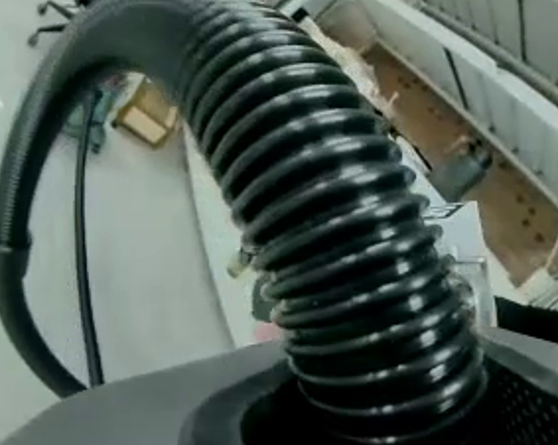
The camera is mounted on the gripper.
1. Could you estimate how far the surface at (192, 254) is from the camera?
About 1527mm
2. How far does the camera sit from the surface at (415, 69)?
About 1559mm
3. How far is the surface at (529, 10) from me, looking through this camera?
About 745mm
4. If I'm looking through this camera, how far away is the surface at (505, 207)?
About 1107mm
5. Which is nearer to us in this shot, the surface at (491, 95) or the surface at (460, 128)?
The surface at (491, 95)
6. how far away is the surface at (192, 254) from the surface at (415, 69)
About 1645mm
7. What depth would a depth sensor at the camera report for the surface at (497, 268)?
About 608mm
